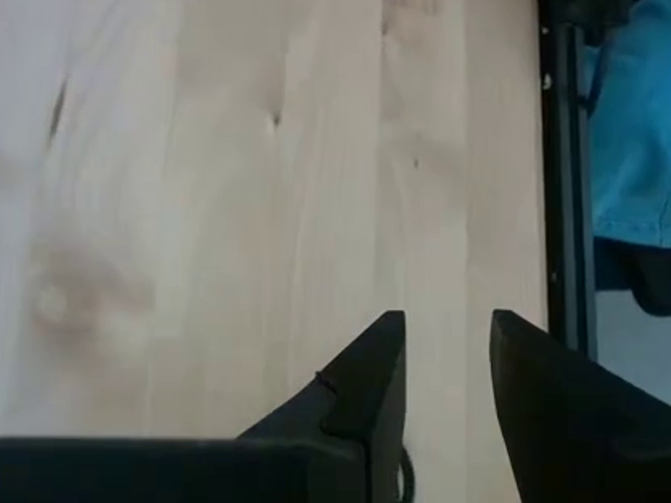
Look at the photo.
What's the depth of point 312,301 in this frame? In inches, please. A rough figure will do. 10
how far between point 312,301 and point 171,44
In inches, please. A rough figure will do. 6
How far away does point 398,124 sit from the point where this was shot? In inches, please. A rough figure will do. 11
